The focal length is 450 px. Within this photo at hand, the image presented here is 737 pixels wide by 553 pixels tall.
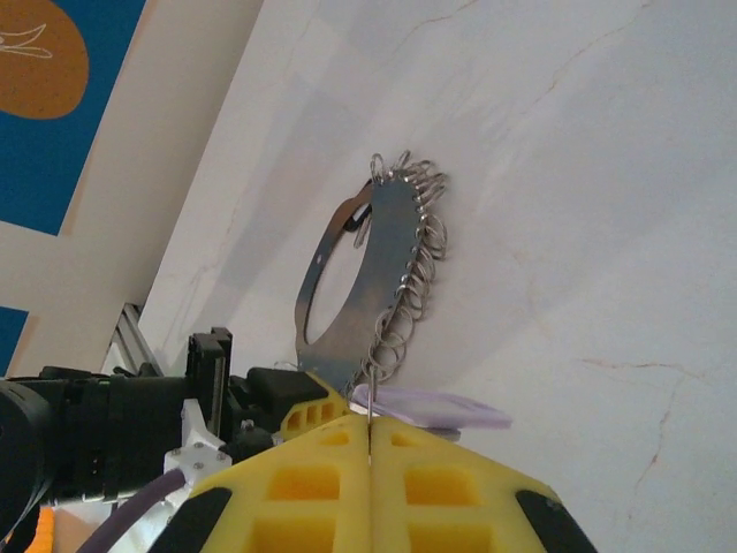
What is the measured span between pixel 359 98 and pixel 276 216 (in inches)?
5.35

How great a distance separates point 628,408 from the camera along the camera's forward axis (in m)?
0.178

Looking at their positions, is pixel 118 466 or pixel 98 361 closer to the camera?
pixel 118 466

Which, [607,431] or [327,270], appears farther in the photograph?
[327,270]

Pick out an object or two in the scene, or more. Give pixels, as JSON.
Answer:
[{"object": "pale lilac key", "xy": [432, 407]}, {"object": "thin key", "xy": [371, 392]}, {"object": "keyring", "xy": [380, 248]}]

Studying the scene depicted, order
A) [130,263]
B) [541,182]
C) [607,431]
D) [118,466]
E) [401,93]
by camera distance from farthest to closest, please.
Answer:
[130,263], [401,93], [541,182], [118,466], [607,431]

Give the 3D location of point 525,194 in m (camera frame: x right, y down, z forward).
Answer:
(0.085, -0.044, 0.240)

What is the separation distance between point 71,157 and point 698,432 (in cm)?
78.5

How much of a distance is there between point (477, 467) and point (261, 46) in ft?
2.197

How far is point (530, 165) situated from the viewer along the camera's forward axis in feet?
0.798

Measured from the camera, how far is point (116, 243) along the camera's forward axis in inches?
28.78

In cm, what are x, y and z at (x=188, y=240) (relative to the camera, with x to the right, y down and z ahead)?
(-24.5, -5.0, 62.1)

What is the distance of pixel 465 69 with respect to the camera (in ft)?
0.993

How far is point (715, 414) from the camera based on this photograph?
0.157 meters

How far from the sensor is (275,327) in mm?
387

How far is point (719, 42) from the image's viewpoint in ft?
0.626

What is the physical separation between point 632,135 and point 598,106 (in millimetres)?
27

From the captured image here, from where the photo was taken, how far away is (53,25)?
61.5 cm
